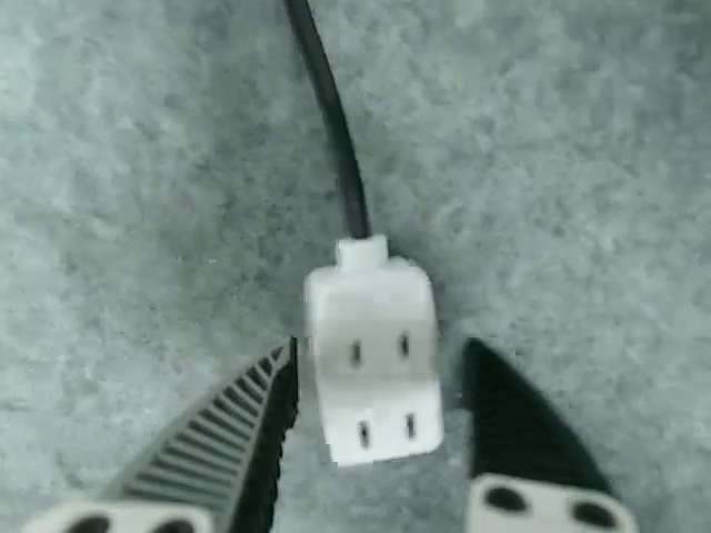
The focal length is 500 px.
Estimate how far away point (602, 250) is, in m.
0.125
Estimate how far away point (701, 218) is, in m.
0.116
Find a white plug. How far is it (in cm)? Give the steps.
Location: (371, 327)
Edges: (359, 240), (390, 458)
Apparent size = √((390 - 359)² + (458 - 240)²) = 220 px
Actual size ≈ 5.6 cm
Depth = focal length × actual size / apparent size = 500 × 5.6 / 220 = 12.7 cm
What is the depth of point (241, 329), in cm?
14.3
